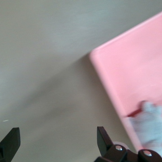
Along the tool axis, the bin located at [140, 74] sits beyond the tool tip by 176 millimeters.
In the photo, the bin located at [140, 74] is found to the right of the gripper.
